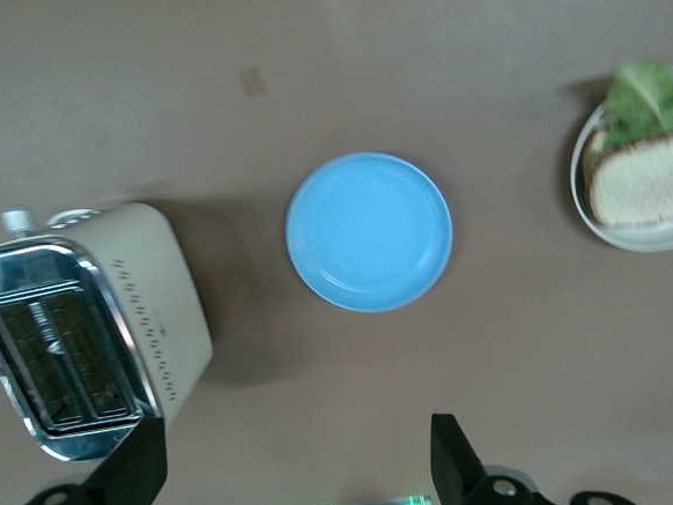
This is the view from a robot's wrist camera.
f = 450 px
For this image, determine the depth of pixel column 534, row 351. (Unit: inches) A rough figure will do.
24 in
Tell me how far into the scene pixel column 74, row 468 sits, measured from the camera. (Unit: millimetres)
720 mm
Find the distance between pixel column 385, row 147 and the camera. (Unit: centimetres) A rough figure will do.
54 cm
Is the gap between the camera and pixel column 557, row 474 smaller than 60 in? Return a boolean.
True
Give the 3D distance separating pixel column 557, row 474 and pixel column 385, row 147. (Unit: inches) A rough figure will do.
21 in
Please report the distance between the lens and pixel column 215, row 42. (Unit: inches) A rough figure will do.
20 in
